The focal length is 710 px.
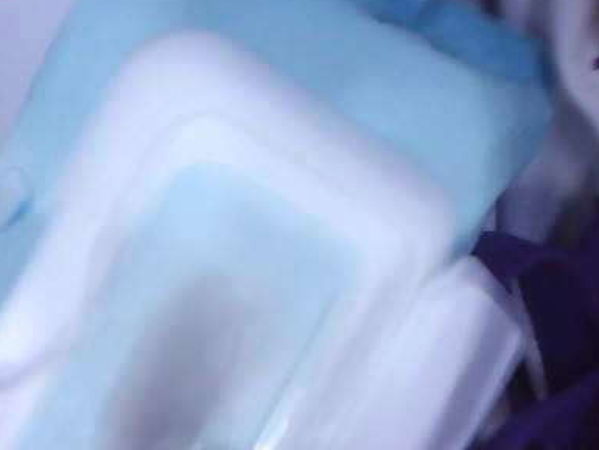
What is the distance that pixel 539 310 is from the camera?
196 millimetres

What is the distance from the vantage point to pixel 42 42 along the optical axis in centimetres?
19.9

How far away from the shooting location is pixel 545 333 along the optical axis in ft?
0.644

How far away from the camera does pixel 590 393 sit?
0.595 feet

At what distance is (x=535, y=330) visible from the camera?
0.653ft

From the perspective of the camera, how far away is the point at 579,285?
7.09 inches

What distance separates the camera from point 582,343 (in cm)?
18.5

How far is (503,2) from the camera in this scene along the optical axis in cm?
18.7
